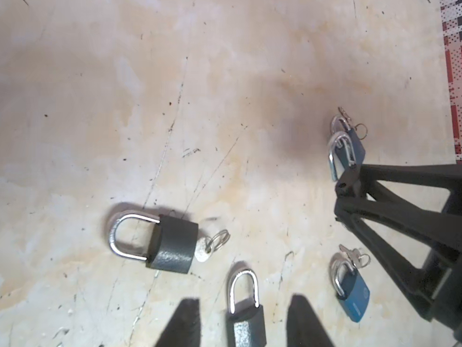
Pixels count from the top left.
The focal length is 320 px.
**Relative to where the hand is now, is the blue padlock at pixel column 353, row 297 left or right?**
right

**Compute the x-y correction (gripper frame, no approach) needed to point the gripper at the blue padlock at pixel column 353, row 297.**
right: 0.117 m, then down: 0.198 m

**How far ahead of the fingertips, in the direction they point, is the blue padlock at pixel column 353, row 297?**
0.159 m

